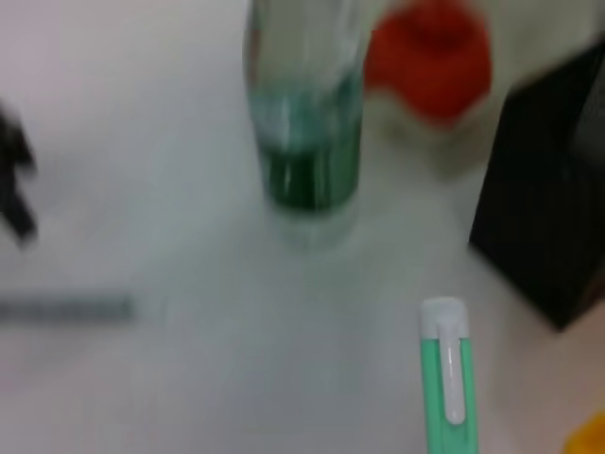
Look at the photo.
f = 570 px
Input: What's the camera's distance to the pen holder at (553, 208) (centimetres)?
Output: 27.1 cm
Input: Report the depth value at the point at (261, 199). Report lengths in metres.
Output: 0.363 m
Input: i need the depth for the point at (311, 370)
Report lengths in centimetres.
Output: 29.7 cm
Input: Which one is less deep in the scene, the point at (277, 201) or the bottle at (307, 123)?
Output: The bottle at (307, 123)
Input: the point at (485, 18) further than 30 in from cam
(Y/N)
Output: N
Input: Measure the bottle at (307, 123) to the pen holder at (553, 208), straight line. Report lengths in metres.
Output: 0.123 m
